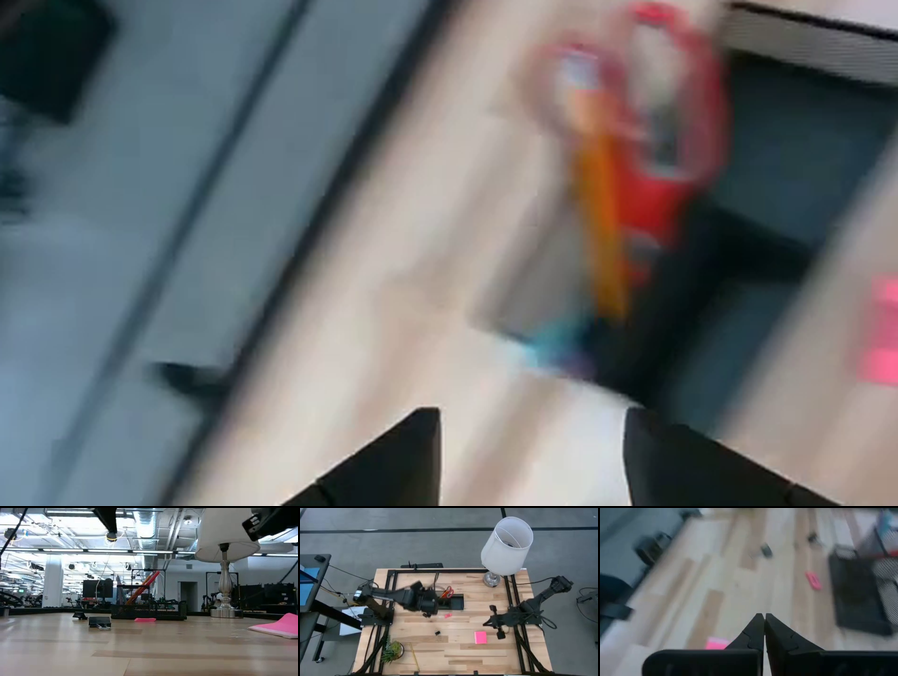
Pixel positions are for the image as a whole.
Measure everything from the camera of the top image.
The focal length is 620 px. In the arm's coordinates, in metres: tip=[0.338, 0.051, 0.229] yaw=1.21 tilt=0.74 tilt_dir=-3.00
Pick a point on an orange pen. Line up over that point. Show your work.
Orange pen: at (600, 200)
Going straight down, the gripper lands at: (691, 485)
Offset right in the picture ≈ -0.015 m
Offset up in the picture ≈ 0.115 m
Picture right, in the arm's axes = (cos(yaw), sin(yaw)) = (cos(1.21), sin(1.21)) = (0.353, 0.936)
Picture up, in the arm's axes = (-sin(yaw), cos(yaw)) = (-0.936, 0.353)
Move = offset right × picture right + offset up × picture up = -0.015 × (0.353, 0.936) + 0.115 × (-0.936, 0.353) = (-0.113, 0.027) m
Goal = tip + move = (0.338, 0.051) + (-0.113, 0.027) = (0.225, 0.078) m
Distance to move = √((-0.113)² + 0.027²) = 0.116 m
Already lined up (within 0.02 m)? 0.116 ≥ 0.02, so no
